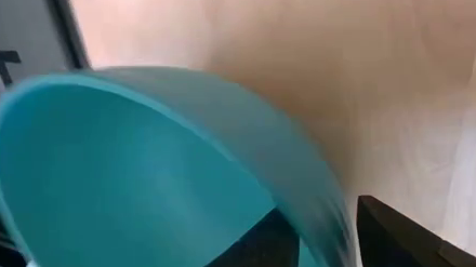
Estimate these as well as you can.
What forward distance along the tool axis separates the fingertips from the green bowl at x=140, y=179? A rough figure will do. 6 centimeters from the fingertips.
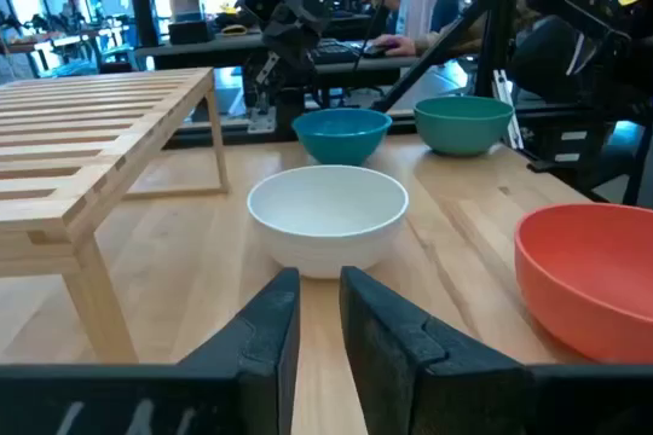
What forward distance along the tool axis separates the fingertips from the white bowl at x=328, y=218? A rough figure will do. 32 centimeters from the fingertips.
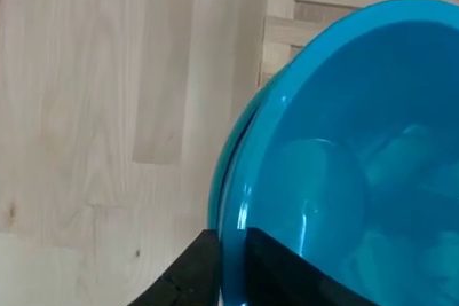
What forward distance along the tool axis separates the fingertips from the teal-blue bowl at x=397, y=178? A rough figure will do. 6 centimeters from the fingertips.
